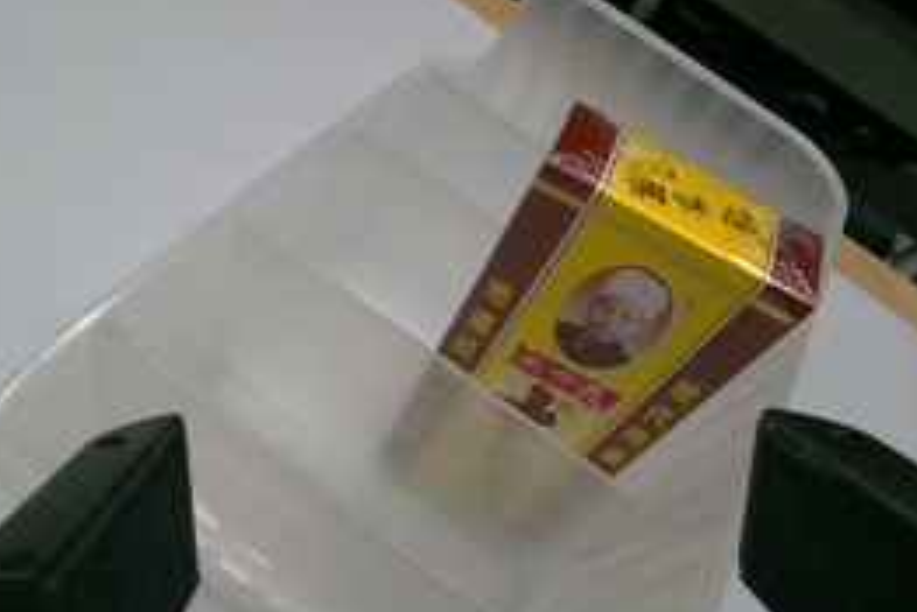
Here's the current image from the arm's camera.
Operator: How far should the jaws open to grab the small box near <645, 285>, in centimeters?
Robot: About 5.8 centimeters, judging by the image.
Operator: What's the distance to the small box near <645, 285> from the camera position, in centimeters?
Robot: Close to 15.7 centimeters.
